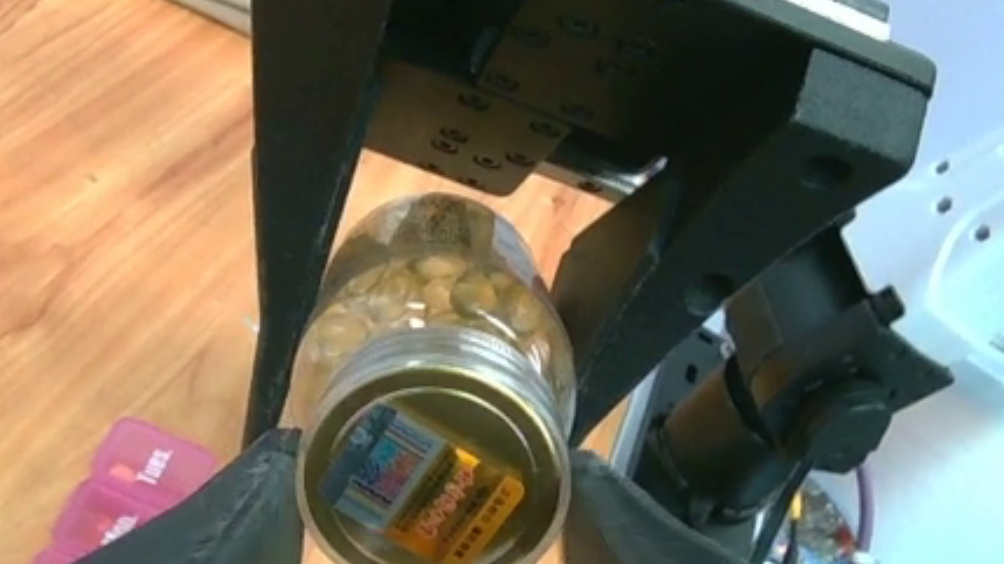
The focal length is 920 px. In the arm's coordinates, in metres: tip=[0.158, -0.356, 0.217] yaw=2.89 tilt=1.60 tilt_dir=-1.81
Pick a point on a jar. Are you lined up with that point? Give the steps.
Jar: at (434, 382)
Going straight down, the gripper lands at: (431, 463)
Offset right in the picture ≈ -0.009 m
Offset up in the picture ≈ -0.003 m
Picture right, in the arm's axes = (cos(yaw), sin(yaw)) = (cos(2.89), sin(2.89)) = (-0.969, 0.249)
Picture up, in the arm's axes = (-sin(yaw), cos(yaw)) = (-0.249, -0.969)
Move = offset right · picture right + offset up · picture up = -0.009 · (-0.969, 0.249) + (-0.003) · (-0.249, -0.969) = (0.009, 0.001) m
New position = tip + move = (0.158, -0.356) + (0.009, 0.001) = (0.167, -0.355) m
Distance to move = √(0.009² + 0.001²) = 0.009 m
Lined up (within 0.02 m)? 0.009 < 0.02, so yes
